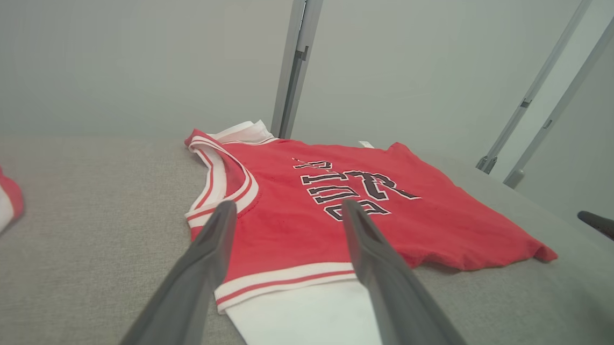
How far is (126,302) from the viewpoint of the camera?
0.519 ft

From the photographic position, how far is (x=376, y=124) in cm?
88.4

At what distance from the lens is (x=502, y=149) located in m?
1.178

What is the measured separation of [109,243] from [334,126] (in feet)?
2.336

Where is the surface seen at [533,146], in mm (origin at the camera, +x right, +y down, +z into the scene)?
(890, -103, 1057)

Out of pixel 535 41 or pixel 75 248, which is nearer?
pixel 75 248

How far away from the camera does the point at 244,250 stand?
20.7 cm

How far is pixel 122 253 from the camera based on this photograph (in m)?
0.187

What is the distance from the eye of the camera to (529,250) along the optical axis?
307mm

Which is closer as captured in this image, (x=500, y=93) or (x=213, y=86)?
(x=213, y=86)

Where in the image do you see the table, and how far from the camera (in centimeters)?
[83, 198], 22.6 centimeters

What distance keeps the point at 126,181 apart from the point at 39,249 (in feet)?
0.332

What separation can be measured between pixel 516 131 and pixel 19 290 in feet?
4.794

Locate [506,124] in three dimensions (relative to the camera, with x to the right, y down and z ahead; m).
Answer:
(0.827, -0.200, 1.126)

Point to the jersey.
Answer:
(434, 225)

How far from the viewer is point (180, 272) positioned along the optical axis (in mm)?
68

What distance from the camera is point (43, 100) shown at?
19.51 inches

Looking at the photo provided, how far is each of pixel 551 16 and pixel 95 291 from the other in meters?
1.364

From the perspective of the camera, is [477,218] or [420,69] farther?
[420,69]
